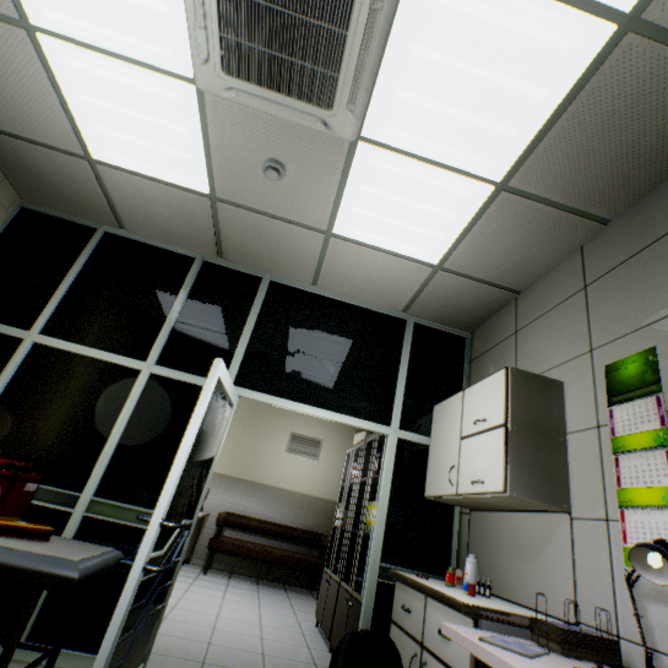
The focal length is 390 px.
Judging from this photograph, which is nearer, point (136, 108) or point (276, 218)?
point (136, 108)

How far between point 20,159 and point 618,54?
4336 mm

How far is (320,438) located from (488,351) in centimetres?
582

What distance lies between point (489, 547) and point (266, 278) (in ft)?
10.1

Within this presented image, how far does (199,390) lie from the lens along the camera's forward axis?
11.8ft

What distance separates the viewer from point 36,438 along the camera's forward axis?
3225mm

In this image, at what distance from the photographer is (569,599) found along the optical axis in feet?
6.42

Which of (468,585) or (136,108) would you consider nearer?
(468,585)

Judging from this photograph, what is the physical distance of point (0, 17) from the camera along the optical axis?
227 cm

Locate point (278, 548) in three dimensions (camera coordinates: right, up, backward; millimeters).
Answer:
(-1045, -4110, -7851)

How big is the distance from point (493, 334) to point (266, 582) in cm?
646

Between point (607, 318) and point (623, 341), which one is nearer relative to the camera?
point (623, 341)

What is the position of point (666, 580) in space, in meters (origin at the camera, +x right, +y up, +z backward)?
(1.25, -0.92, -1.48)

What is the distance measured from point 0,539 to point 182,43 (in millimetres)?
2833

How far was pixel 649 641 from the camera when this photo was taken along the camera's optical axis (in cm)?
170

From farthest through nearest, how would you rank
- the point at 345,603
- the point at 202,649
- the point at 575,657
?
the point at 345,603 > the point at 202,649 > the point at 575,657

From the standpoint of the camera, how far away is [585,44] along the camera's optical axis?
170 cm

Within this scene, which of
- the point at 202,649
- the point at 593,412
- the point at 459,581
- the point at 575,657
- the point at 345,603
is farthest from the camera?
the point at 345,603

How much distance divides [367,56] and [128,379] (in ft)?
10.2

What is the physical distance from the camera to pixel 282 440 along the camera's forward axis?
8732mm

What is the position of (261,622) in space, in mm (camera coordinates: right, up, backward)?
(-839, -3374, -4847)

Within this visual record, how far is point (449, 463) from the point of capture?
3054 millimetres

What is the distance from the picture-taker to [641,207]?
231cm
